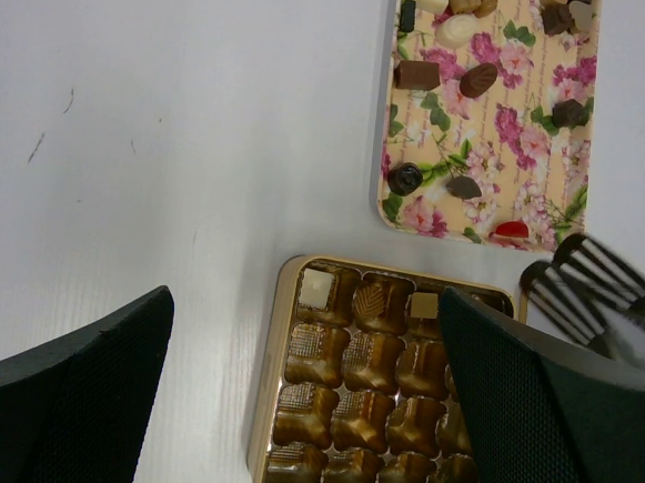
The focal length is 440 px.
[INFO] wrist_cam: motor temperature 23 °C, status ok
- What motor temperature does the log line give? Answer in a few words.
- 23 °C
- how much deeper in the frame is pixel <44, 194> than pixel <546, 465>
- around 21.8 cm
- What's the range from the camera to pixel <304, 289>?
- around 32.3 cm
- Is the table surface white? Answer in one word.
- Yes
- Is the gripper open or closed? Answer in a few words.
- It is open.
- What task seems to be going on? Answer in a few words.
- Moving chocolates between trays
